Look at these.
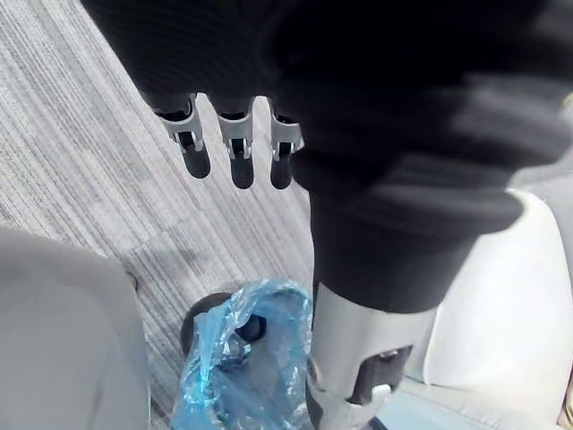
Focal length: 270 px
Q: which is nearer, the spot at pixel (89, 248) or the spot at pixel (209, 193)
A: The spot at pixel (89, 248) is in front.
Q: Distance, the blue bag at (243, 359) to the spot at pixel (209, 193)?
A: Somewhere around 36.5 centimetres.
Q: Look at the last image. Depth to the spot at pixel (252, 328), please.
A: Somewhere near 57.7 centimetres.
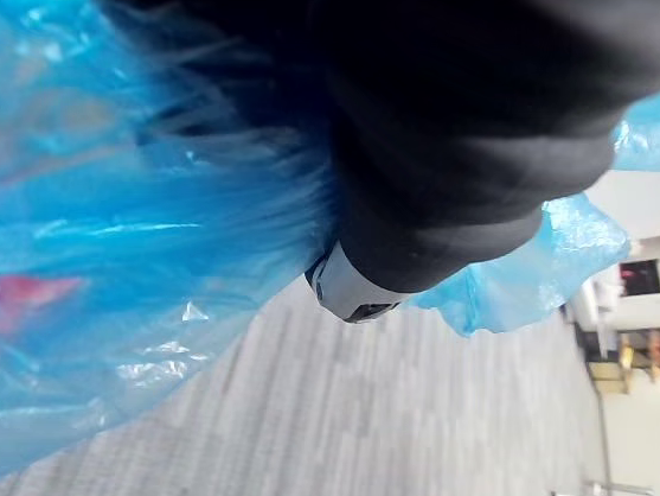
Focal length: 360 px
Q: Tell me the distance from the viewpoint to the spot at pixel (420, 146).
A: Its depth is about 6.2 centimetres.
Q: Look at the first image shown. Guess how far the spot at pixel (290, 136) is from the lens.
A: Depth: 12.5 centimetres.
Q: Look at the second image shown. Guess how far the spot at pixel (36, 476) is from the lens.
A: Depth: 51.6 centimetres.
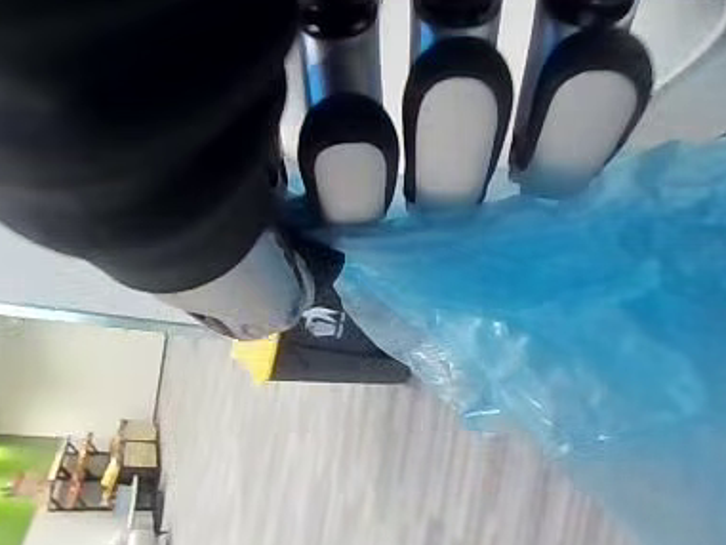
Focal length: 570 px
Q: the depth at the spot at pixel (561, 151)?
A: I'd say 10.7 centimetres.
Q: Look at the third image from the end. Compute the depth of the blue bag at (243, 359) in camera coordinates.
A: It's 56.5 centimetres away.
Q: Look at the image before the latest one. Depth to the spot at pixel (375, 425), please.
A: Approximately 107.9 centimetres.
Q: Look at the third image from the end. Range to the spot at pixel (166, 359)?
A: It's 54.2 centimetres away.
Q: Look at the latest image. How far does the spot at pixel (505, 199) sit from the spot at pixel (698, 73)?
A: Just about 44.7 centimetres.
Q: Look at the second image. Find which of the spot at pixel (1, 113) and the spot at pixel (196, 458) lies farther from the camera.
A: The spot at pixel (196, 458), by depth.
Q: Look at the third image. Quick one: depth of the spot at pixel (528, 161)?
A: About 11.1 centimetres.
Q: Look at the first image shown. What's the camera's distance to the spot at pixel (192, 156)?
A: I'd say 16.2 centimetres.
